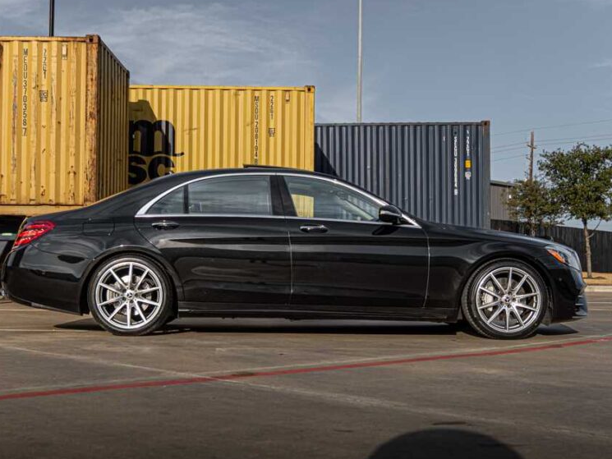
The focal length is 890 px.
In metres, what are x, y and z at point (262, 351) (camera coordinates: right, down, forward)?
(-0.32, 0.90, 6.53)

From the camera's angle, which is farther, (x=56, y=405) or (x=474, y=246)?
(x=474, y=246)

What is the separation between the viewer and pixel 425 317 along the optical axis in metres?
7.66

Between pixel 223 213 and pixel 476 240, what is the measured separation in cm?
223

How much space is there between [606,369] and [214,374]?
104 inches

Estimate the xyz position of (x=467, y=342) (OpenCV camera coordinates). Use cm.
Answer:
(136, 96, 748)

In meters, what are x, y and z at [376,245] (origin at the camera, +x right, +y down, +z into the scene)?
(0.61, 0.14, 7.65)

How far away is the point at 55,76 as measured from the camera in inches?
479

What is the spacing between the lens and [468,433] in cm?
384

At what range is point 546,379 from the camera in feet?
17.8

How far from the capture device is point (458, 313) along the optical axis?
305 inches

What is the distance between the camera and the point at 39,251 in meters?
7.71

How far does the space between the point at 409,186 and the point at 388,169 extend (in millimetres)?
578

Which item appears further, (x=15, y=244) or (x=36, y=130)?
(x=36, y=130)

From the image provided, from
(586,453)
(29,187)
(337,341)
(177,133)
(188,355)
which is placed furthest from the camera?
(177,133)

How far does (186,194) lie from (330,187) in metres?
1.28

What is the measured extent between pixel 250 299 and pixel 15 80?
20.9 feet

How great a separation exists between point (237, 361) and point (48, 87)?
7.45 m

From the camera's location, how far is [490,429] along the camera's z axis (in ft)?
12.8

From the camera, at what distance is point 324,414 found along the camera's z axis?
420 centimetres

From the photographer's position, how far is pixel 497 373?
5.67 m

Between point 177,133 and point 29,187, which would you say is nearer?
point 29,187

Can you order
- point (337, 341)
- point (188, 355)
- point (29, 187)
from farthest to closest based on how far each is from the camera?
point (29, 187), point (337, 341), point (188, 355)
